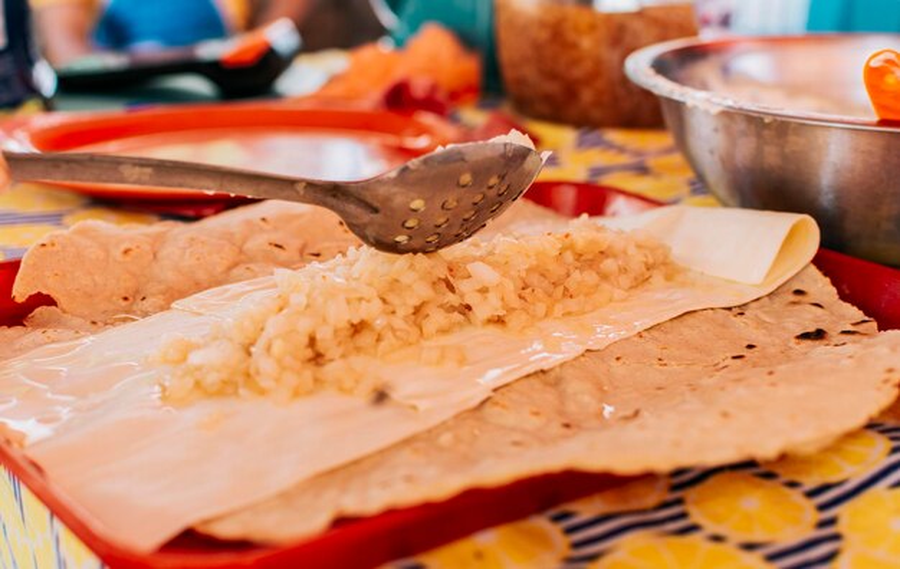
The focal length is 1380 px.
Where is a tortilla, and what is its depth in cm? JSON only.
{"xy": [171, 259], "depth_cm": 74.3}
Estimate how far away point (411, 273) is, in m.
0.660
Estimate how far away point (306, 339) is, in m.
0.628
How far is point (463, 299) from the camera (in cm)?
67.4
